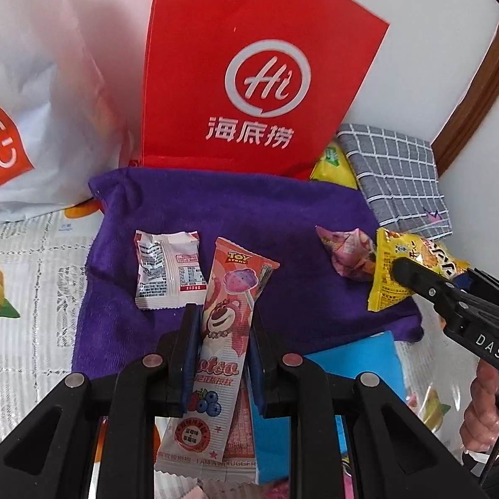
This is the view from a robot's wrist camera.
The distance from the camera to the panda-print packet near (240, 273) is 121 mm.
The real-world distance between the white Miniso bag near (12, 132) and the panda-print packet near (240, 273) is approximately 209 mm.
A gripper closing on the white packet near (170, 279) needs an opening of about 54 mm.
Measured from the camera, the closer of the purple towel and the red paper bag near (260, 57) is the red paper bag.
